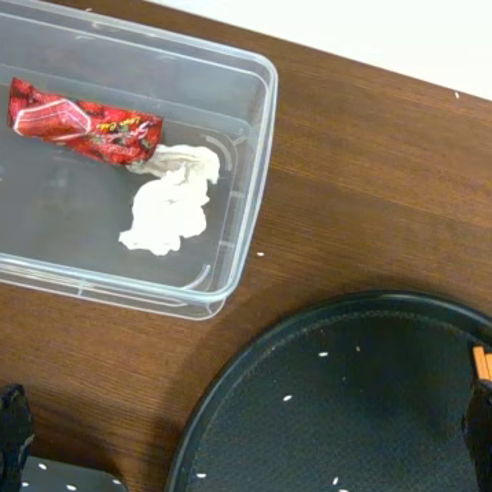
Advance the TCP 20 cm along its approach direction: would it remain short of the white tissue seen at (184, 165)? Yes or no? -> yes
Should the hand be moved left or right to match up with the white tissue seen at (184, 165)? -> The white tissue seen at (184, 165) lies to the gripper's left.
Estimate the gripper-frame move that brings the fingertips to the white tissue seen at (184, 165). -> In the gripper's own frame, the offset from the fingertips to the white tissue seen at (184, 165) is 5.6 cm left, 3.0 cm down and 29.3 cm forward.
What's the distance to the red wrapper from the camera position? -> Along the camera's viewing axis, the red wrapper is 38.1 cm out.
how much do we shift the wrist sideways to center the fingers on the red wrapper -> Taken left-right from the claw, the red wrapper is located 12.1 cm left.
